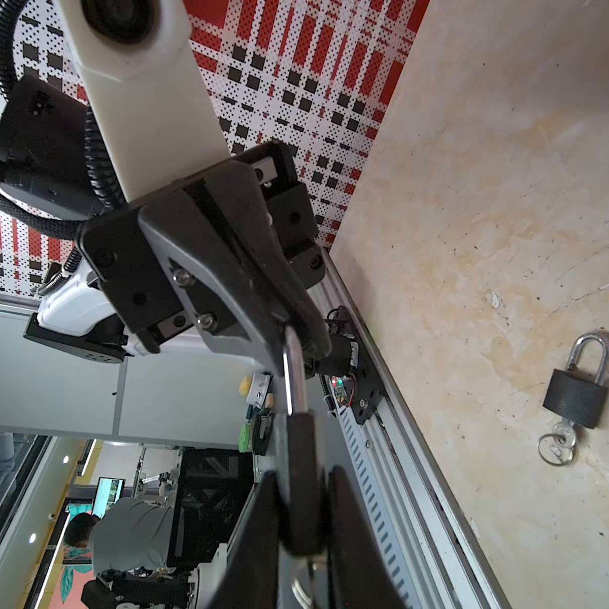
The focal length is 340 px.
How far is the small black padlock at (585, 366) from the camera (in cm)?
22.2
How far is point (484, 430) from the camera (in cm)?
30.7
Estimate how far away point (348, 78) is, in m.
0.636
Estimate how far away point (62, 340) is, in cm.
40.7
